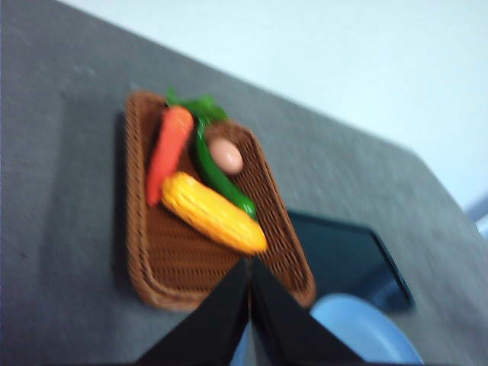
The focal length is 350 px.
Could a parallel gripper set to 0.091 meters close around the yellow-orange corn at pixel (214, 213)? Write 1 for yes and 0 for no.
1
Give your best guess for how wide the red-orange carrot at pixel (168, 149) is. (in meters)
0.031
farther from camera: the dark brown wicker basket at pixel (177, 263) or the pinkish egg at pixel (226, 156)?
pinkish egg
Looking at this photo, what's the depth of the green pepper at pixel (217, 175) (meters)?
0.457
